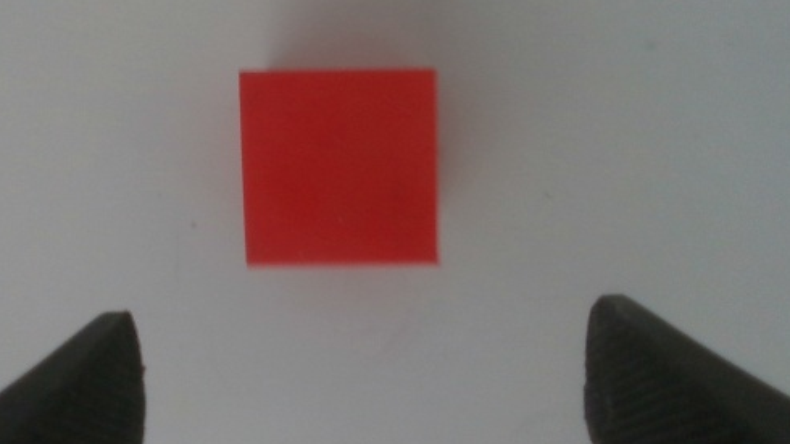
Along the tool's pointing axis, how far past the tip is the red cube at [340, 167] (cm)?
6.5 cm
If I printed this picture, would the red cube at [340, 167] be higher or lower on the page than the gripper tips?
higher
